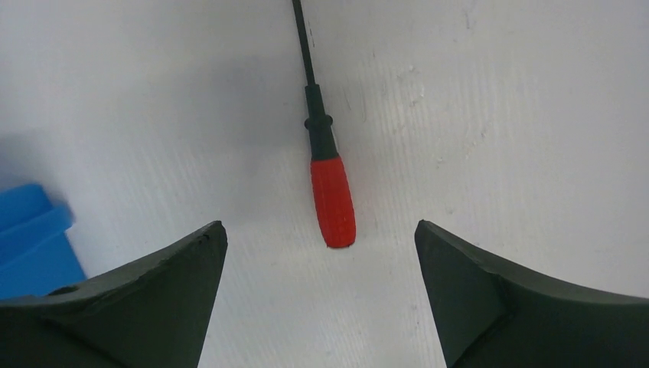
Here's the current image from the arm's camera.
Compute the depth of the screwdriver in camera coordinates. Measure in cm.
19.2cm

Are the gripper and the screwdriver aligned to within 1cm?
no

